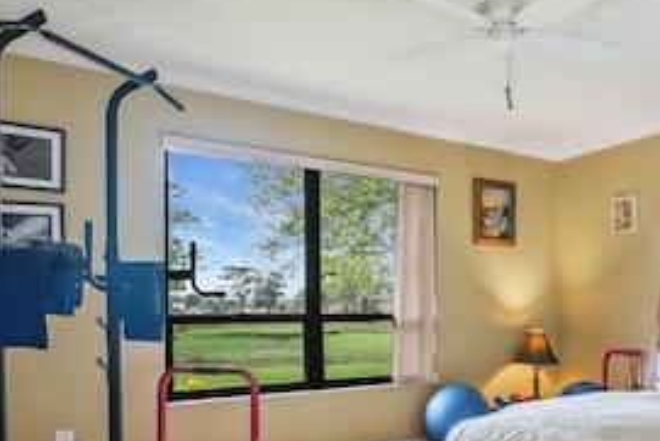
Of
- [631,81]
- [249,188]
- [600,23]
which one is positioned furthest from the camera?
[249,188]

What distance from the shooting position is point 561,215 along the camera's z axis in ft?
17.3

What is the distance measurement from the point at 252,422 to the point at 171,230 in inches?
51.7

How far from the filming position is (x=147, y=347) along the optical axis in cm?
406

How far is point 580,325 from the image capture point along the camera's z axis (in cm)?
491

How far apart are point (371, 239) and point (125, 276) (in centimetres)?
198

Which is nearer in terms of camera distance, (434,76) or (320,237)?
(434,76)

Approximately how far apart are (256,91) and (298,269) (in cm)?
116

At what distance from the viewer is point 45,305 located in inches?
105

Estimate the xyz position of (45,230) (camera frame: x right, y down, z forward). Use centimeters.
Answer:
(-140, 9, 391)

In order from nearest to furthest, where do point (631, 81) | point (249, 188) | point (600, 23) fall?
point (600, 23) < point (631, 81) < point (249, 188)

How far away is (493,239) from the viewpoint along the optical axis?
16.4 feet

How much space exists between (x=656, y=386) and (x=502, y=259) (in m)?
1.62

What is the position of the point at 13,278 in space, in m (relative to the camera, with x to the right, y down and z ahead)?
(-1.07, 0.24, 2.66)

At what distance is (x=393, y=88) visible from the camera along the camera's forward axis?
416 cm

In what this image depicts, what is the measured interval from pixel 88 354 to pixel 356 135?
2149 mm

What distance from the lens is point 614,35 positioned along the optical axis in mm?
3093

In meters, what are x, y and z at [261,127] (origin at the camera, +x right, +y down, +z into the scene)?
(-0.36, -0.56, 4.46)

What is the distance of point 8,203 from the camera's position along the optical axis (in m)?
3.87

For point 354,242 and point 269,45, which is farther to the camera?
point 354,242

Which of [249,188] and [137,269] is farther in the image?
[249,188]

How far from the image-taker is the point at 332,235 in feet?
15.5

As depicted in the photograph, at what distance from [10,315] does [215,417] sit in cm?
175
